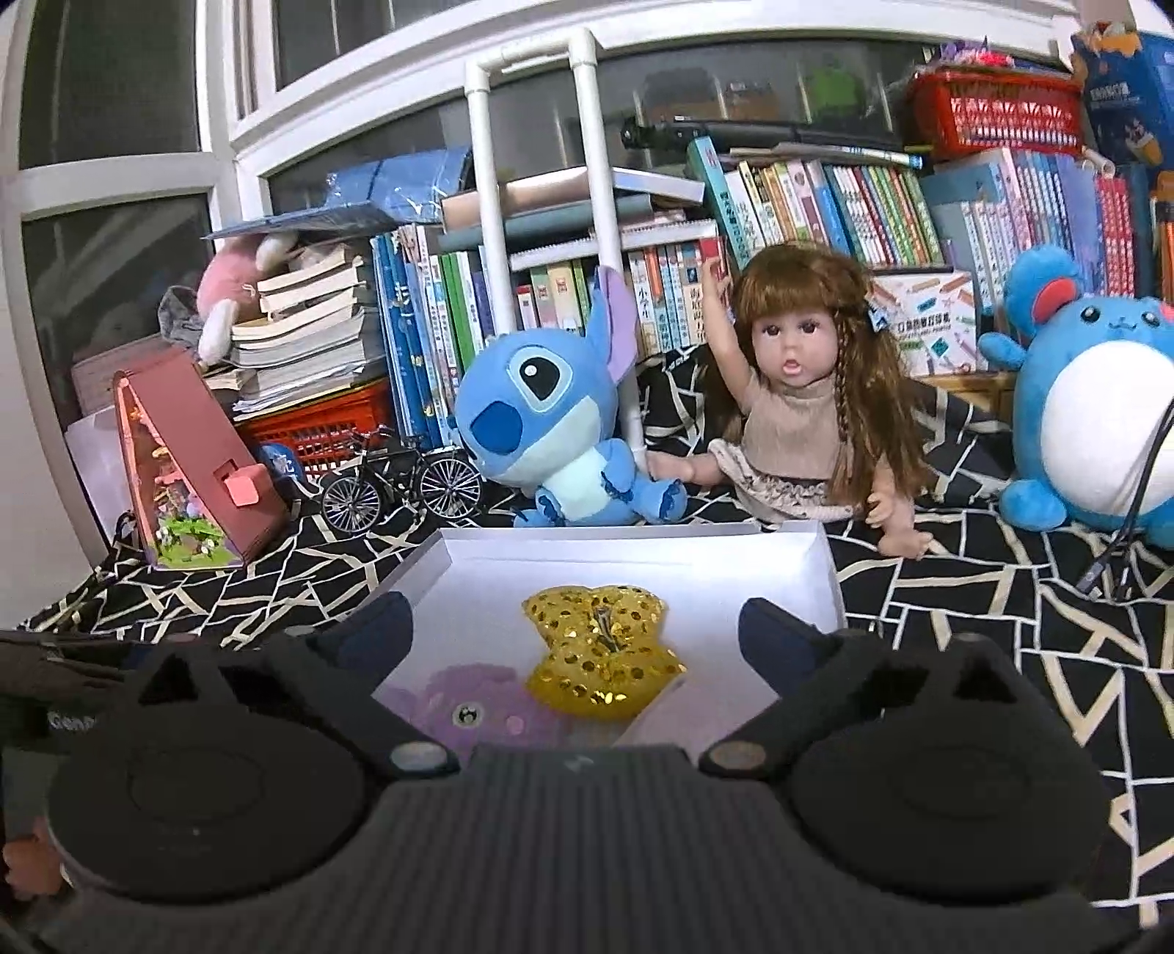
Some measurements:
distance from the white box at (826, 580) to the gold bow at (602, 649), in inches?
5.9 inches
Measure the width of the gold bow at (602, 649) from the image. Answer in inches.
2.6 inches
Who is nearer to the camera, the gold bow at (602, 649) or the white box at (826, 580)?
the gold bow
